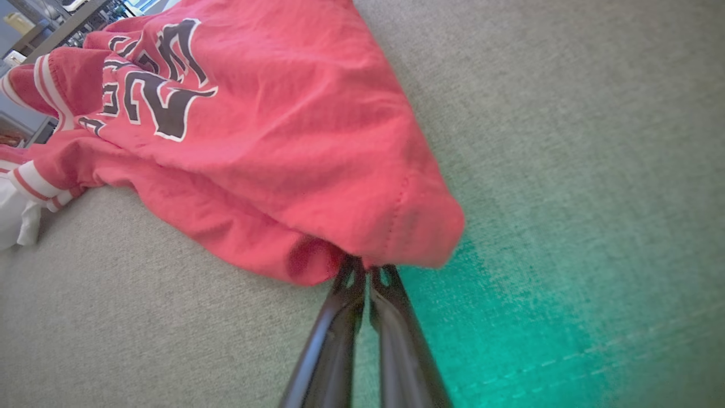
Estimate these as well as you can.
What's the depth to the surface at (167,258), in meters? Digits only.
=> 0.142
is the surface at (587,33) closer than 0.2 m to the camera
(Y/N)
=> Y.
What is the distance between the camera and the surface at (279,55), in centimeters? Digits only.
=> 12.2
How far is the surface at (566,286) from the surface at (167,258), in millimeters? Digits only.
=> 175
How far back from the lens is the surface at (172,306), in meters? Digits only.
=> 0.132
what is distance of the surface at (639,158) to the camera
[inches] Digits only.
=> 3.4
